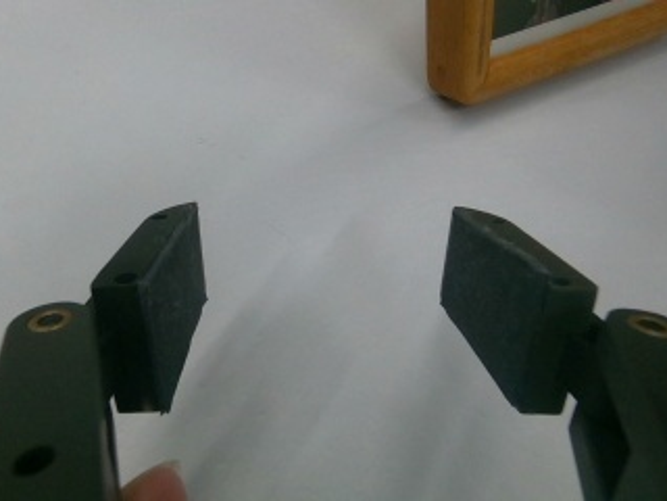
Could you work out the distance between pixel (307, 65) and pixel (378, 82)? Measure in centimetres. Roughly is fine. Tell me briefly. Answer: Somewhere around 3 centimeters.
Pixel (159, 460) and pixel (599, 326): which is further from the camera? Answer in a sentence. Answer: It would be pixel (159, 460).
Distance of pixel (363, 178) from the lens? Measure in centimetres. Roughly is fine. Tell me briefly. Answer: Close to 16 centimeters.
